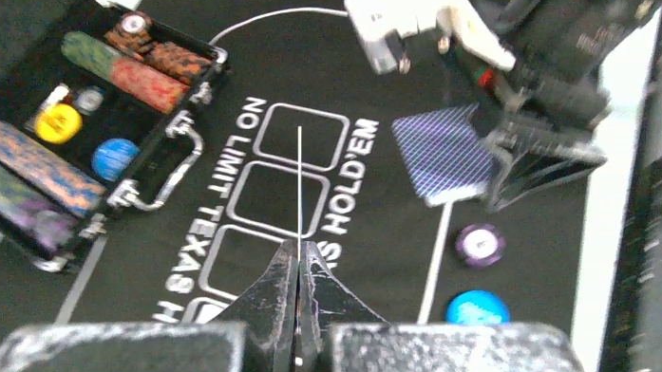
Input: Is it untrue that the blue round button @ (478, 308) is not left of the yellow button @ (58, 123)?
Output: no
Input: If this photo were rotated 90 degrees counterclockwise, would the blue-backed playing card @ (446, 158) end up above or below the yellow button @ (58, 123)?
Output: above
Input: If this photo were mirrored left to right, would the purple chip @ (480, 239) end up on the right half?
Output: no
